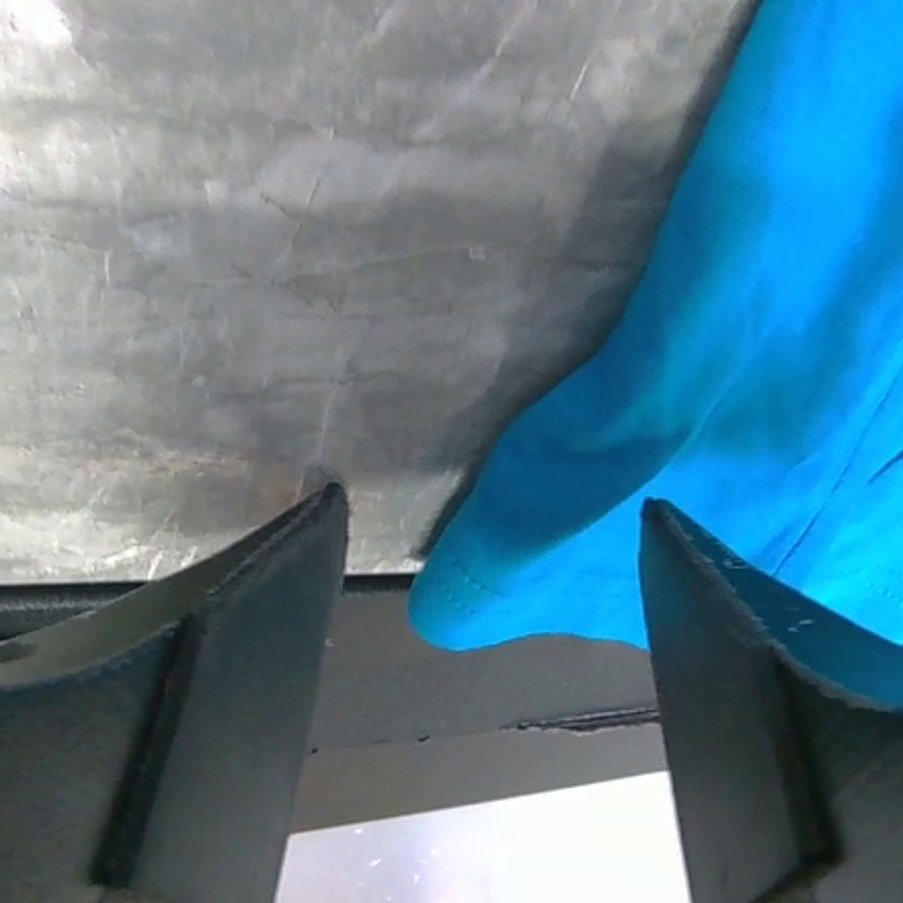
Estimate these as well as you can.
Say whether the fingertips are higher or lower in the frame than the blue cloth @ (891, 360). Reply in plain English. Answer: The fingertips are lower in the frame.
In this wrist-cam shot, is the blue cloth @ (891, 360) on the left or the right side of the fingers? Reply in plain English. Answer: The blue cloth @ (891, 360) is positioned to the gripper's right.
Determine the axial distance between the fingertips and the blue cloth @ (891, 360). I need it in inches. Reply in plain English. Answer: Only counting the approach direction, the blue cloth @ (891, 360) is forward of the fingertip plane by 1.0 in.
